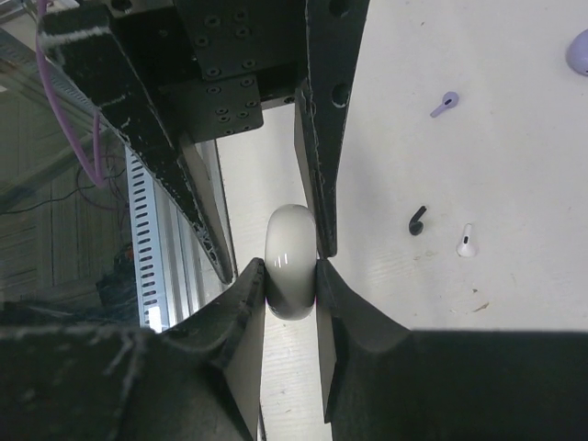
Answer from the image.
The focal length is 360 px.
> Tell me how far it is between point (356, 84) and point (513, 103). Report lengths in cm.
16.6cm
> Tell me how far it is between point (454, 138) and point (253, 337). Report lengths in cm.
35.2cm
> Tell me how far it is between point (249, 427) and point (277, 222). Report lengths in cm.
7.5cm
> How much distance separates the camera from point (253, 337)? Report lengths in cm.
9.5cm
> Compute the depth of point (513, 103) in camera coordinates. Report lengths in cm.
36.7cm
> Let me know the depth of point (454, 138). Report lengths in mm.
374mm
